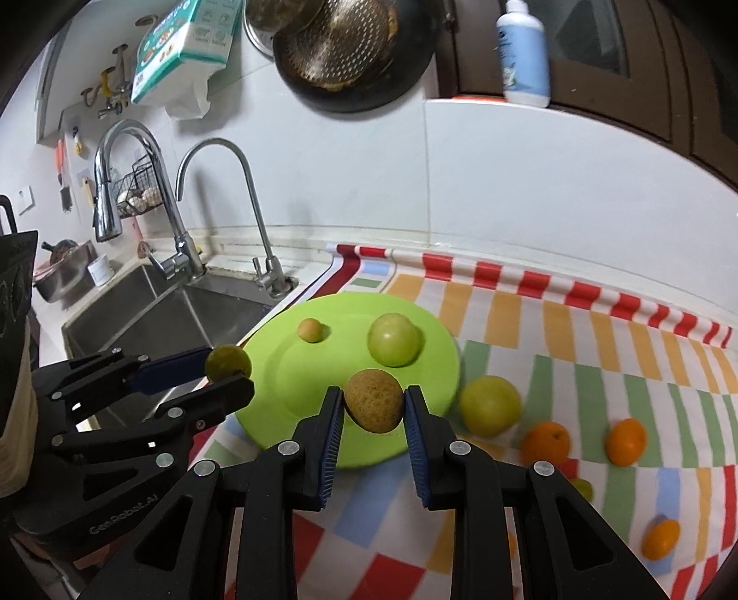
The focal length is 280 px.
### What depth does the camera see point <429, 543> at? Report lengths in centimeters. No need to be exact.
approx. 14 centimeters

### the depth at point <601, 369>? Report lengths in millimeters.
approx. 233 millimeters

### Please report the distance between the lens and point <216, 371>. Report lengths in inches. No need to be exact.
approx. 6 inches

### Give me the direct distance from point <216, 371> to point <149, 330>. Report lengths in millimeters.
approx. 431 millimeters

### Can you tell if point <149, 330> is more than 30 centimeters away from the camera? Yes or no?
yes

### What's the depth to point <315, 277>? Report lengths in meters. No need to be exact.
approx. 0.44 meters

